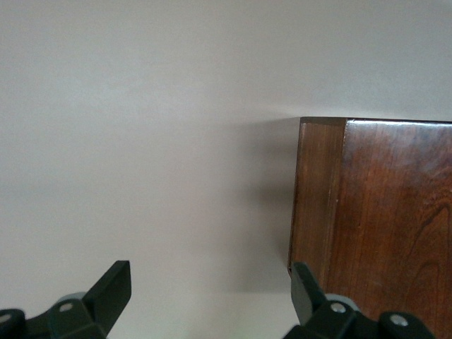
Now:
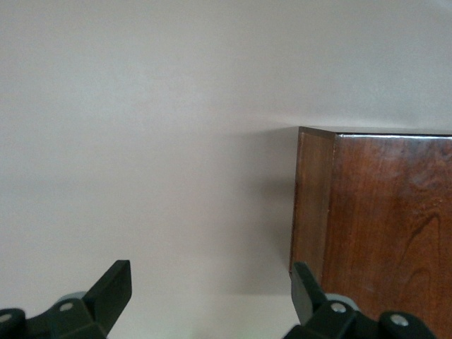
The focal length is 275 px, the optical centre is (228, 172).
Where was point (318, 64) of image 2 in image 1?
[320, 53]
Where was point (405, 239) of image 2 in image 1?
[415, 231]
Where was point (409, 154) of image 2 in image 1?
[421, 141]
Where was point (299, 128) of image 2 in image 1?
[301, 118]
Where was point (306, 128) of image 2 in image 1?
[310, 118]
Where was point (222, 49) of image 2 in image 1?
[221, 35]
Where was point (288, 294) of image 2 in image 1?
[288, 293]
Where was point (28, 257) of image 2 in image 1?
[10, 255]
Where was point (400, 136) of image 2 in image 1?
[412, 123]
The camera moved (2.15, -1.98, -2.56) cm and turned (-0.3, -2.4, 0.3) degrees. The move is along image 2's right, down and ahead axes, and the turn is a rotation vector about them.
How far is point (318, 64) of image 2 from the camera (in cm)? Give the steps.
Match in image 1: (320, 53)
Lens distortion: small
Without the rotation = (320, 53) rotated by (0.3, 2.4, -0.3) degrees = (333, 49)
Disparity in x = 333 - 318 = 15 px
Pixels from centre = 333 - 228 = 105 px
Depth = (focal length × move right - pixels from centre × move ahead) / disparity = (275 × 2.15 - 105 × (-2.56)) / 15 = (591.25 - (-268.8)) / 15 = 860.05 / 15 = 57.3 cm
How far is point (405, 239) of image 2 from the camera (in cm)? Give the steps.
Match in image 1: (415, 231)
Lens distortion: small
Without the rotation = (415, 231) rotated by (0.3, 2.4, -0.3) degrees = (432, 230)
Disparity in x = 432 - 405 = 27 px
Pixels from centre = 432 - 228 = 204 px
Depth = (focal length × move right - pixels from centre × move ahead) / disparity = (275 × 2.15 - 204 × (-2.56)) / 27 = (591.25 - (-522.24)) / 27 = 1113.49 / 27 = 41.2 cm
